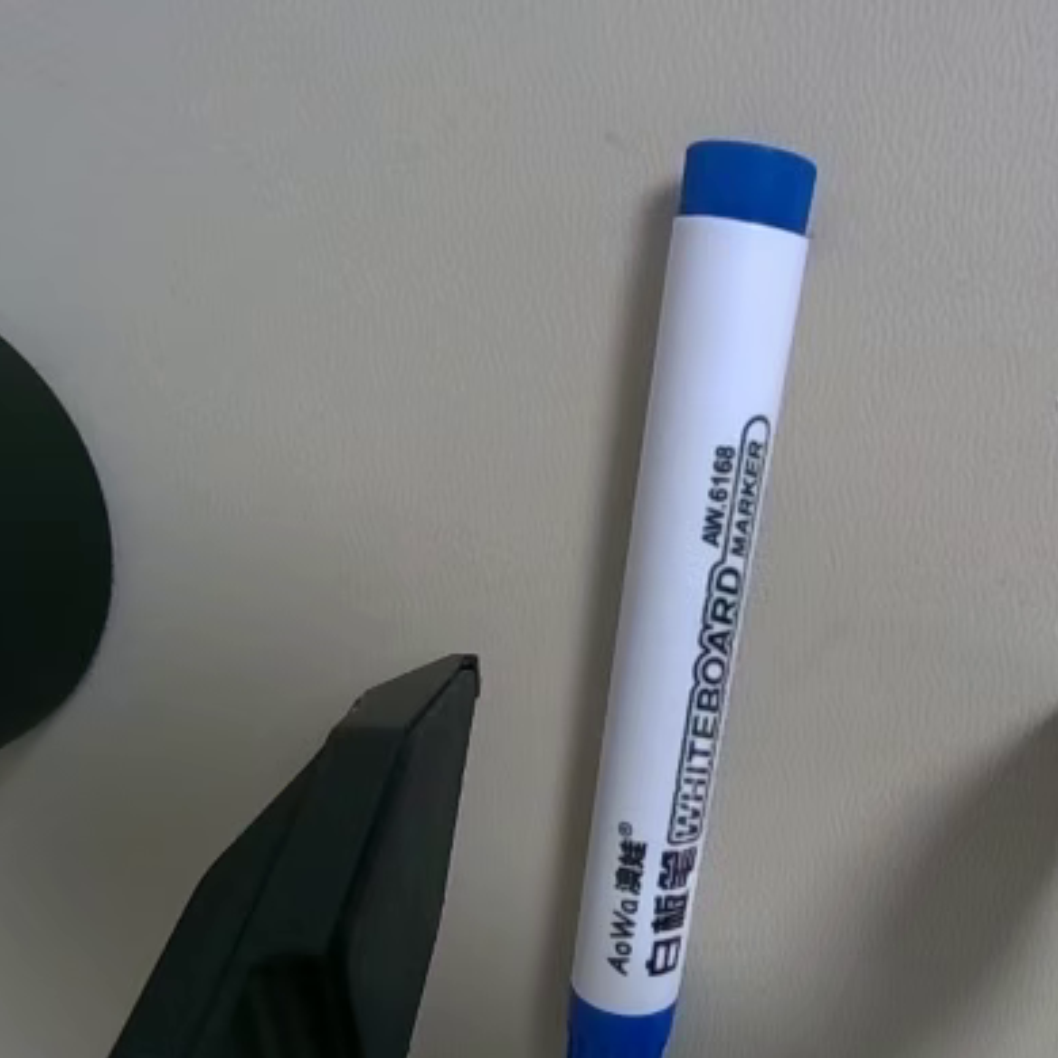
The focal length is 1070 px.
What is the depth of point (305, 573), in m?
0.135
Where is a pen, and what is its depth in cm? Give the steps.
Location: (687, 655)
Opposite edges: (616, 636), (734, 653)
Apparent size = √((734 − 616)² + (653 − 636)²) = 119 px
True size ≈ 1.4 cm
Depth = focal length × true size ÷ apparent size = 1070 × 1.4 ÷ 119 = 12.6 cm
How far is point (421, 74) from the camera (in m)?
0.119
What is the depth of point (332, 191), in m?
0.123
